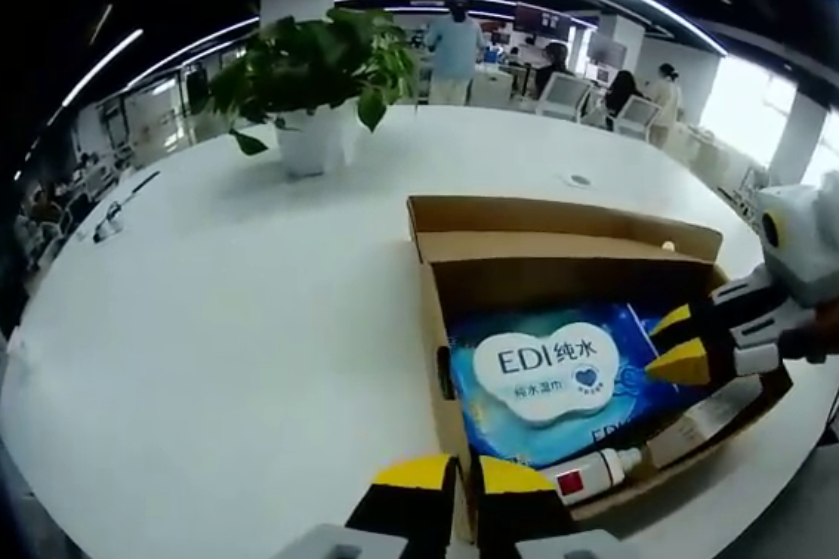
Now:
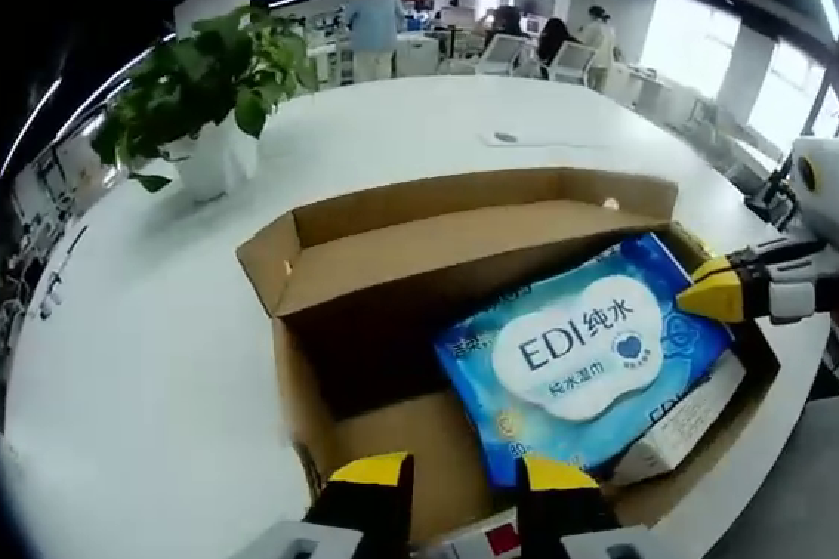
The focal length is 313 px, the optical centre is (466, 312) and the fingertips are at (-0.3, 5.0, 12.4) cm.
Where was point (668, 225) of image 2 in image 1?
[711, 266]
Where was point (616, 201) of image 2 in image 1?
[672, 244]
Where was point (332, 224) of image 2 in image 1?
[442, 217]
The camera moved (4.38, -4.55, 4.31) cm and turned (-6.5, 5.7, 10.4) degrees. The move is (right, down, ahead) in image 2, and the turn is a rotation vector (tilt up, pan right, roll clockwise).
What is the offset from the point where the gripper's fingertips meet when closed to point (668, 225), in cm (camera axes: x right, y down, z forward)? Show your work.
Same point in image 1: (711, 266)
Lens distortion: too large to triangulate
Depth by eye ~ 21.3 cm
Right of the camera ~ 16.8 cm
Down from the camera ~ -7.2 cm
From the fingertips = (right, down, depth) - fingertips = (16.8, -7.2, 21.3) - (-0.3, 5.0, 12.4) = (17.1, -12.2, 8.9) cm
Between the fingers? no
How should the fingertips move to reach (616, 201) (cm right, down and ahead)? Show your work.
Same point in image 1: (672, 244)
Lens distortion: too large to triangulate
Depth by eye ~ 27.0 cm
Right of the camera ~ 14.9 cm
Down from the camera ~ -10.9 cm
From the fingertips = (right, down, depth) - fingertips = (14.9, -10.9, 27.0) - (-0.3, 5.0, 12.4) = (15.2, -15.9, 14.6) cm
Between the fingers? no
